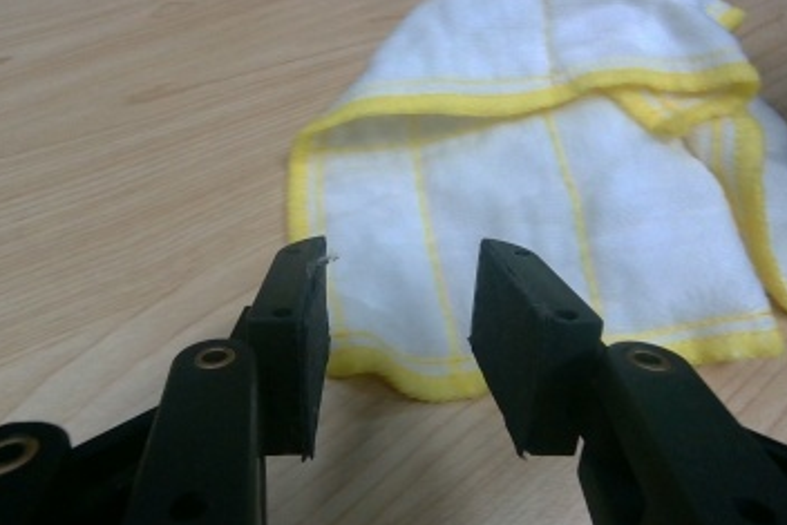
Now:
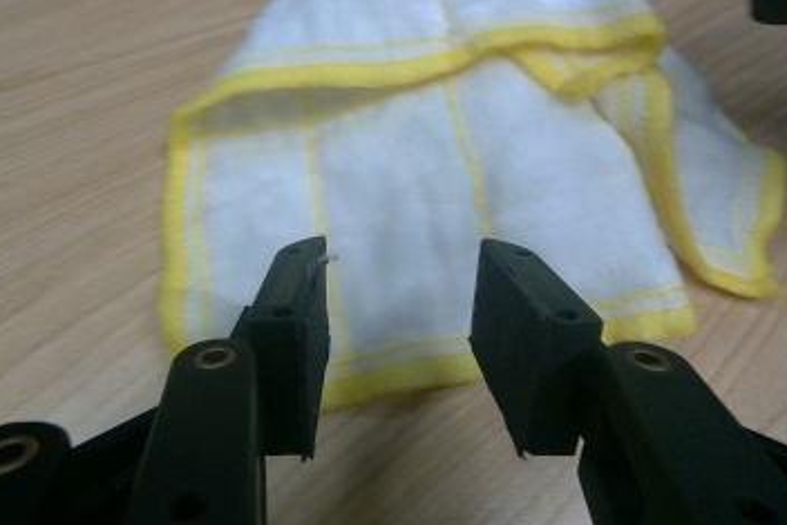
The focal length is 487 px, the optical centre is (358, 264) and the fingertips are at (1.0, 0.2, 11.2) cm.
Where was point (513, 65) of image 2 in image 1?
[611, 104]
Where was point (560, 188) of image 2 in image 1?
[654, 216]
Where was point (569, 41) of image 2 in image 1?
[665, 84]
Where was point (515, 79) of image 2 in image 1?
[613, 116]
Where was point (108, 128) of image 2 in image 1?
[233, 140]
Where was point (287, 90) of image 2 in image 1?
[402, 116]
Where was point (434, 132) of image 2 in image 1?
[536, 160]
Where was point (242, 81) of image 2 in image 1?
[366, 106]
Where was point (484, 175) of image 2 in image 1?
[583, 201]
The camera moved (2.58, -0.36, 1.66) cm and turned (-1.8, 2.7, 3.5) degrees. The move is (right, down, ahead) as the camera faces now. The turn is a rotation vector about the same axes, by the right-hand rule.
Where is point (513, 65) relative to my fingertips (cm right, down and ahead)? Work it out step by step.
In image 1: (611, 104)
Lens distortion: small
Corrected for the turn = (611, 104) rotated by (1.8, -2.7, -3.5) degrees = (575, 76)
Shift in x = 575 - 513 = 62 px
Pixels from centre = 575 - 358 = 217 px
Depth = (focal length * move right - pixels from centre * move ahead) / shift = (487 * 2.58 - 217 * 1.66) / 62 = (1256.46 - 360.22) / 62 = 896.24 / 62 = 14.5 cm
Right of the camera = (x - centre x) * depth / focal length = (513 - 358) * 14.5 / 487 = 4.6 cm
Down from the camera = (y - centre y) * depth / focal length = (65 - 264) * 14.5 / 487 = -5.9 cm
Offset = (right, down, depth) - fingertips = (4.6, -5.9, 14.5) - (1.0, 0.2, 11.2) = (3.6, -6.1, 3.3) cm
Between the fingers? no
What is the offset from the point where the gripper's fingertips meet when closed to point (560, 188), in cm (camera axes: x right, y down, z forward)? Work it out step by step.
In image 1: (654, 216)
Lens distortion: small
Corrected for the turn = (654, 216) rotated by (1.8, -2.7, -3.5) degrees = (621, 185)
Shift in x = 621 - 560 = 61 px
Pixels from centre = 621 - 358 = 263 px
Depth = (focal length * move right - pixels from centre * move ahead) / shift = (487 * 2.58 - 263 * 1.66) / 61 = (1256.46 - 436.58) / 61 = 819.88 / 61 = 13.4 cm
Right of the camera = (x - centre x) * depth / focal length = (560 - 358) * 13.4 / 487 = 5.6 cm
Down from the camera = (y - centre y) * depth / focal length = (188 - 264) * 13.4 / 487 = -2.1 cm
Offset = (right, down, depth) - fingertips = (5.6, -2.1, 13.4) - (1.0, 0.2, 11.2) = (4.6, -2.3, 2.2) cm
Between the fingers? no
